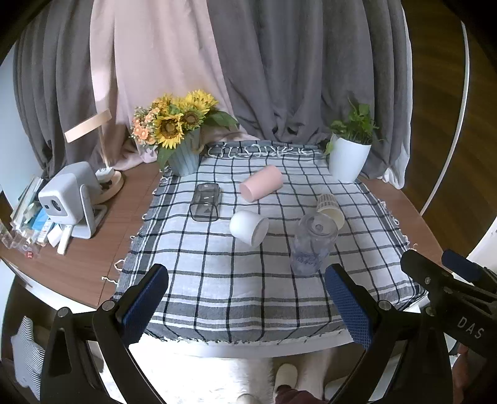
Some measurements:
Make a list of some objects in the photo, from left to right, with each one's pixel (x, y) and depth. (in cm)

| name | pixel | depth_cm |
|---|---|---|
| desk lamp | [113, 179] | 57.5 |
| sunflower bouquet vase | [171, 125] | 43.3 |
| gray transparent cup | [203, 206] | 49.3 |
| checkered tablecloth | [221, 288] | 33.5 |
| white cup | [249, 227] | 36.9 |
| pink cup | [269, 179] | 49.8 |
| clear plastic cup | [316, 233] | 28.1 |
| white cup | [327, 204] | 41.2 |
| white potted plant | [348, 148] | 50.1 |

